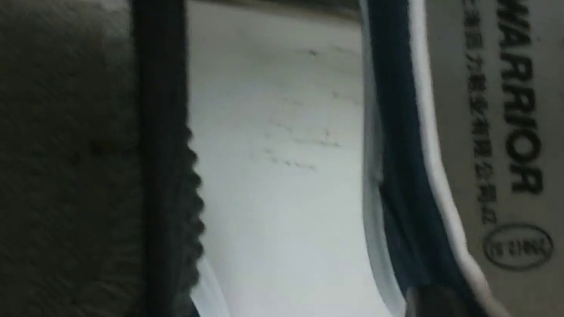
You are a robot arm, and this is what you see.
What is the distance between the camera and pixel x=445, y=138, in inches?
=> ~6.5 inches
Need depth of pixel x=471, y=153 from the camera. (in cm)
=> ~16.6 centimeters
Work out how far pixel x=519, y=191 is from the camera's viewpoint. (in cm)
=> ~16.4 centimeters
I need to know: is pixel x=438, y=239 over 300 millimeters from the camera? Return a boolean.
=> False
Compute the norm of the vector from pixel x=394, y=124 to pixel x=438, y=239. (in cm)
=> ~2.3 centimeters
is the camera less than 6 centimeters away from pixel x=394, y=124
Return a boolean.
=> False
